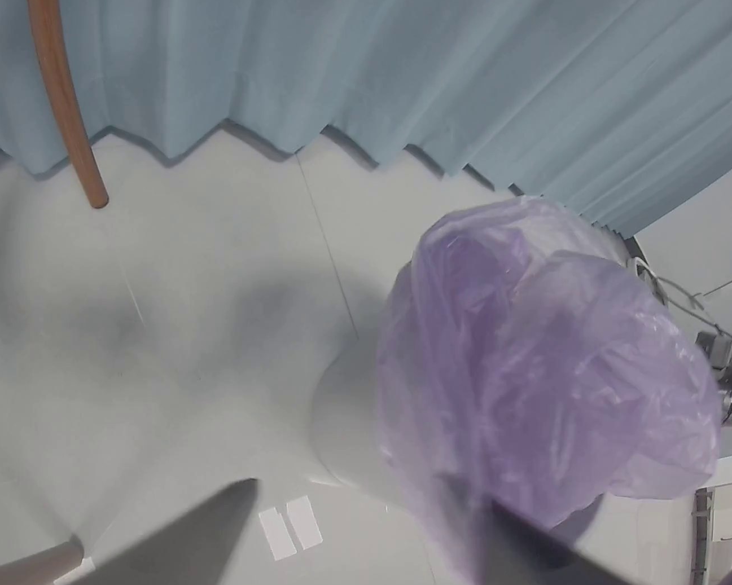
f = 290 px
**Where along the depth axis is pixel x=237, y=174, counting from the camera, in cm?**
42.2 cm

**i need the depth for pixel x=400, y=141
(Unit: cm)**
51.1 cm

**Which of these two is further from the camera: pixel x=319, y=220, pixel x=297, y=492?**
pixel x=319, y=220

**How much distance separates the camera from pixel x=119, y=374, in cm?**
23.7 cm

